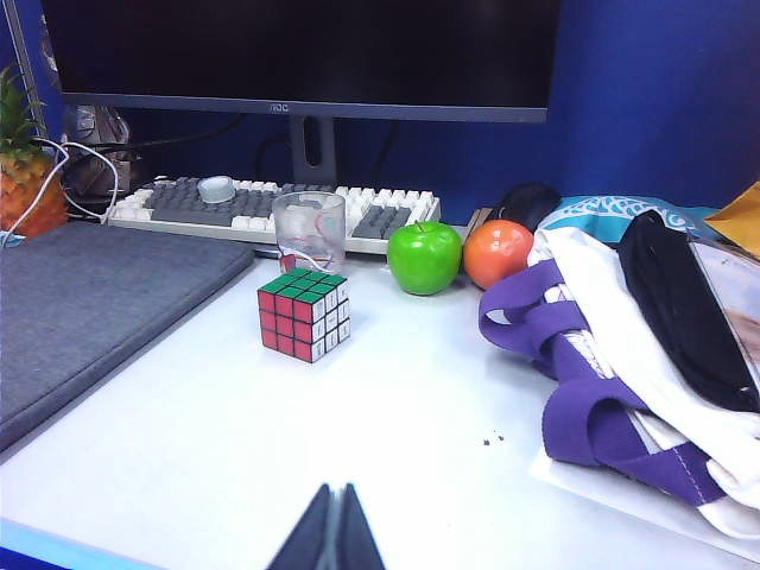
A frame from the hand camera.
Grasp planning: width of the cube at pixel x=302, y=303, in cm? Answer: Probably around 7.6 cm.
